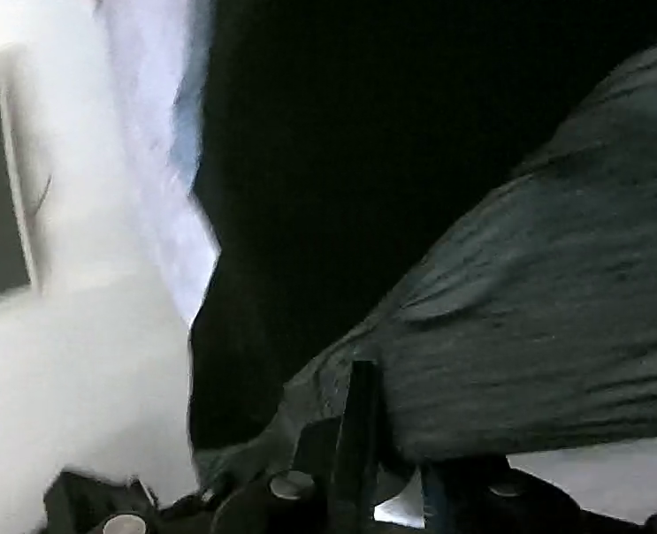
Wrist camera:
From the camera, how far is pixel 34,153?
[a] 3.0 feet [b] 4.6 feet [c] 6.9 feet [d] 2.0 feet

b

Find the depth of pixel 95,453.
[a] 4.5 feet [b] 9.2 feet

a

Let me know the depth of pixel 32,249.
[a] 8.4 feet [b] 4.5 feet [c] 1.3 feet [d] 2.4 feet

b

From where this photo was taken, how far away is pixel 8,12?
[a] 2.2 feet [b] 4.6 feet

b

